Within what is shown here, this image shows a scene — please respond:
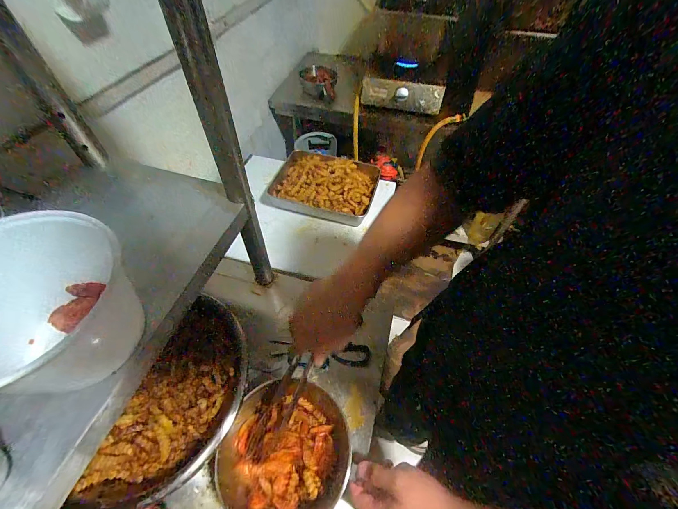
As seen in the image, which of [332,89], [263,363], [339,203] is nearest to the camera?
[263,363]

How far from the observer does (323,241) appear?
2.750ft

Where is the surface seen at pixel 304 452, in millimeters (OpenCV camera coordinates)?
(-52, 301, 440)

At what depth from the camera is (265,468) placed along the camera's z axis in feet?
1.400

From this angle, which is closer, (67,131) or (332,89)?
(67,131)

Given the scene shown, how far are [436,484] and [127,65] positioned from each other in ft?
2.957

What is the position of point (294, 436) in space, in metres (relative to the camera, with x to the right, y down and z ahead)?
(-0.070, 0.287, 0.454)

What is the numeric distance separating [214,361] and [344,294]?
0.275m

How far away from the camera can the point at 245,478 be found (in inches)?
16.40

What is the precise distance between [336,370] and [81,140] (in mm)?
571

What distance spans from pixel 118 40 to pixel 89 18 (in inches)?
1.78

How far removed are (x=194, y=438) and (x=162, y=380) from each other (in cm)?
10.0

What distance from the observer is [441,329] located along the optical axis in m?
0.463

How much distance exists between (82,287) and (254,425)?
12.13 inches

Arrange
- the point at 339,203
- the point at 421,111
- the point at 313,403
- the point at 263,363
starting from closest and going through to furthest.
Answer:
the point at 313,403, the point at 263,363, the point at 339,203, the point at 421,111

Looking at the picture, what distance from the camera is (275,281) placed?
24.96 inches

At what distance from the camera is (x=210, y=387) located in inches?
18.54

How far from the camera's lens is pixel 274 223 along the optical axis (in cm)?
83.8

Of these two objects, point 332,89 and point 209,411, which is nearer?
point 209,411

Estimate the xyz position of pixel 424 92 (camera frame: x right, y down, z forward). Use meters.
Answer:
(0.310, -0.586, 1.043)

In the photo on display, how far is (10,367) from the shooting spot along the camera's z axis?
0.293 meters

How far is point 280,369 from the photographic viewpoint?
1.768 feet

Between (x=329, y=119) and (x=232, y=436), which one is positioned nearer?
(x=232, y=436)
